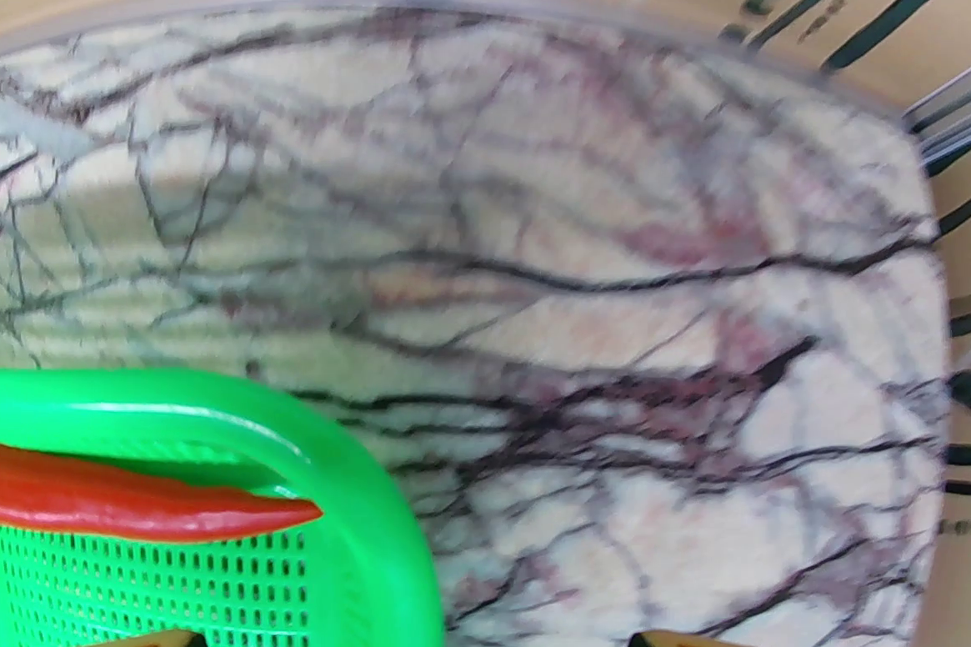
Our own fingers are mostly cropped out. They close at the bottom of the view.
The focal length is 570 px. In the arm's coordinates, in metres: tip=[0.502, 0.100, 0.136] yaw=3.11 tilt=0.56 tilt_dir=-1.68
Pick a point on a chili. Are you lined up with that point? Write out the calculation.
Chili: at (124, 500)
Where the gripper would land: (424, 568)
Error right in the picture: about -0.112 m
Error up in the picture: about -0.001 m
Picture right, in the arm's axes = (cos(yaw), sin(yaw)) = (cos(3.11), sin(3.11)) = (-1.000, 0.032)
Picture up, in the arm's axes = (-sin(yaw), cos(yaw)) = (-0.032, -1.000)
Move = error right * picture right + error up * picture up = -0.112 * (-1.000, 0.032) + (-0.001) * (-0.032, -1.000) = (0.112, -0.003) m
New position = tip + move = (0.502, 0.100) + (0.112, -0.003) = (0.614, 0.097) m
Distance to move = sqrt(0.112^2 + (-0.003)^2) = 0.112 m
Lined up (within 0.02 m)? 0.112 >= 0.02, so no
